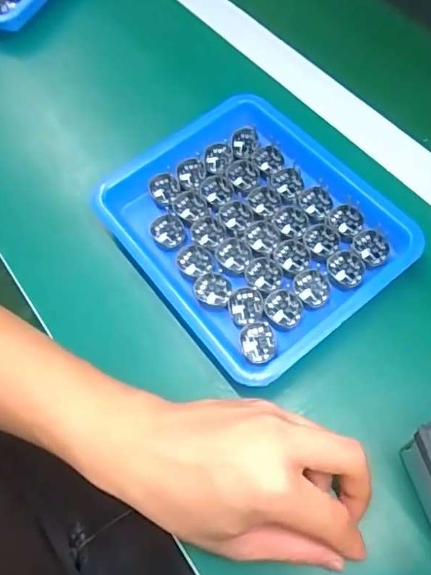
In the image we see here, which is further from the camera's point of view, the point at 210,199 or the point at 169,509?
the point at 210,199

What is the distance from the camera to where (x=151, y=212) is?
400 millimetres

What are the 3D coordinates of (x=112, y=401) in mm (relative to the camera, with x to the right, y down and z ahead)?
(-59, 67, 289)

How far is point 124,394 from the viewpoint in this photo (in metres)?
0.293

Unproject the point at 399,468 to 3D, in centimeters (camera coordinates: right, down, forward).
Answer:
(11.5, 11.3, 28.8)

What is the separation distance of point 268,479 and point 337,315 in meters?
0.133

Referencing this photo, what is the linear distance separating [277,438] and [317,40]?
107.3 cm

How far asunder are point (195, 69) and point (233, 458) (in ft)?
1.611

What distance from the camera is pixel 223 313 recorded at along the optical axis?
0.350 meters

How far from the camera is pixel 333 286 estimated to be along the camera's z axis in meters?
0.343

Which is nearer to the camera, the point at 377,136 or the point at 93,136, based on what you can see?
the point at 377,136

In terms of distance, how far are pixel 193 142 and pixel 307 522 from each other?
308mm

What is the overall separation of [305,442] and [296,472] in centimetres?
1.5

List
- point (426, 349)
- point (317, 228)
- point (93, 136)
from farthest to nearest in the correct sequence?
1. point (93, 136)
2. point (317, 228)
3. point (426, 349)

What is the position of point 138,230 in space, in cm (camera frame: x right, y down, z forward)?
(-6.0, -4.6, 39.3)

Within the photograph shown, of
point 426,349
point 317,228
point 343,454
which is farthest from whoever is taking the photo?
point 317,228

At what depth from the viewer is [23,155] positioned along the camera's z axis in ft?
2.513

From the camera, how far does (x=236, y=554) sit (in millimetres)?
259

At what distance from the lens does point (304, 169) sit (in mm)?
390

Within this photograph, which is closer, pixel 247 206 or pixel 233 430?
pixel 233 430

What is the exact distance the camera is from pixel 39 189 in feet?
2.680

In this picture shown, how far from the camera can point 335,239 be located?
1.177ft

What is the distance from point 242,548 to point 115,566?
230 mm
